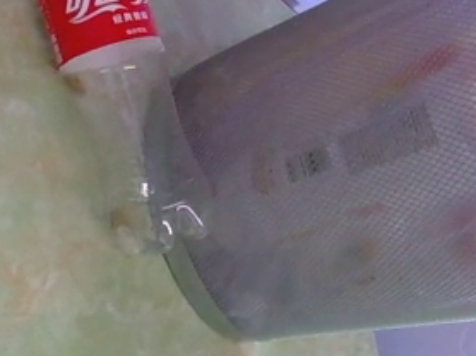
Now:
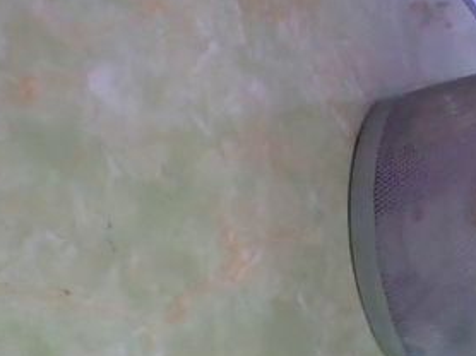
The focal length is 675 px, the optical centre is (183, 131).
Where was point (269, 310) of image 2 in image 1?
[75, 331]
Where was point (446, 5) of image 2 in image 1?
out of view
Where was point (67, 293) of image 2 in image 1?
out of view
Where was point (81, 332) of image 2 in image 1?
out of view
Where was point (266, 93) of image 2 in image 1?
[27, 108]
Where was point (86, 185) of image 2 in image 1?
out of view
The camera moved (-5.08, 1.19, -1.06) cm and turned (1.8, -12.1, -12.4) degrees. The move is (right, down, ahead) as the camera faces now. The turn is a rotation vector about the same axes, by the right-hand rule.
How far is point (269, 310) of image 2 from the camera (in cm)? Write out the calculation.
Match in image 1: (75, 331)
Lens distortion: small
With the camera's turn undone = (75, 331) rotated by (-1.8, 12.1, 12.4) degrees = (175, 338)
Parallax in x = 175 - 269 = -94 px
Pixels from centre = 175 - 183 = -8 px
Depth = (focal length × move right - pixels from centre × move ahead) / parallax = (675 × (-5.08) - (-8) × (-1.06)) / (-94) = (-3429 - 8.48) / (-94) = -3437.48 / (-94) = 36.6 cm
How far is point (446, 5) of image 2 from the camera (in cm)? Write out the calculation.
Match in image 1: out of view, so can't triangulate
Depth by eye ≈ 65.7 cm
